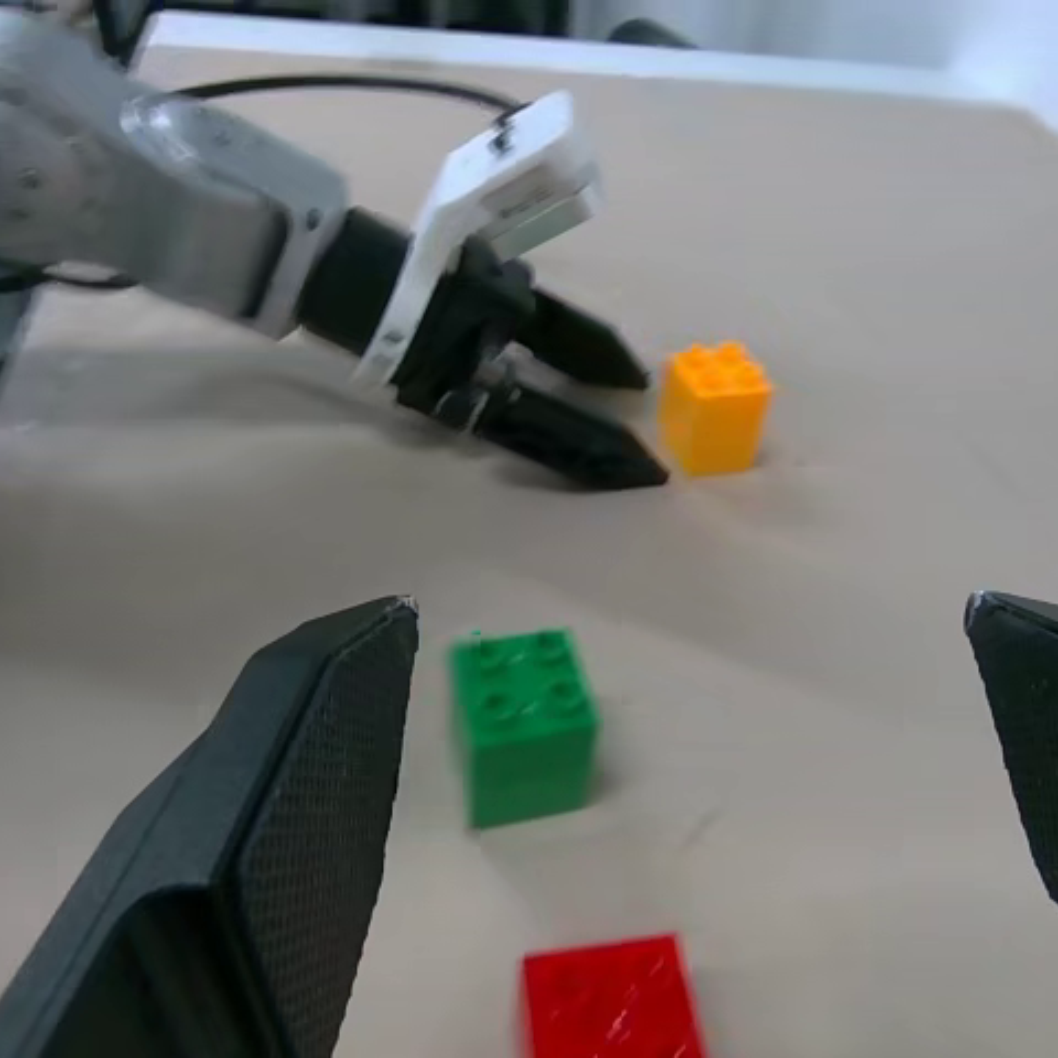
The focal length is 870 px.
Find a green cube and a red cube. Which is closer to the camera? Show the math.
Green cube: pixel (525, 710), depth ≈ 21.1 cm
Red cube: pixel (609, 1001), depth ≈ 16.5 cm
Compare the depths: 16.5 < 21.1
Closer: red cube
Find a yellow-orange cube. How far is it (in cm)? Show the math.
Position in the image: (717, 391)
Endpoints: (716, 349), (716, 472)
Size in pixels = 472 - 349 = 123 px
Physical size ≈ 4.9 cm
Depth = focal length · physical size / size in pixels = 870 · 4.9 / 123 = 34.7 cm
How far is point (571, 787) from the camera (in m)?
0.22
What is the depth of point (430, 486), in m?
0.31
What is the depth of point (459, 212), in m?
0.28
